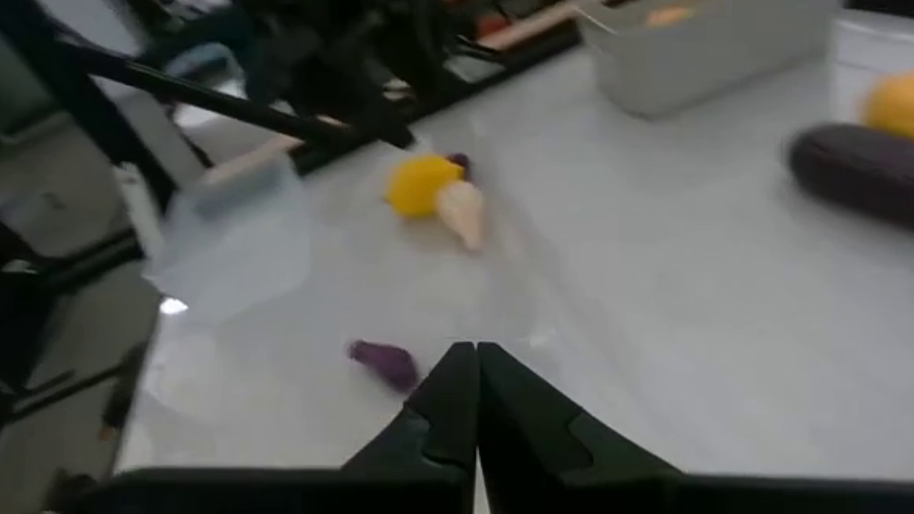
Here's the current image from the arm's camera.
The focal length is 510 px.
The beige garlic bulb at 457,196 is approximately 0.035 metres in width.
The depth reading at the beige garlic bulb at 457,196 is 0.407 metres.
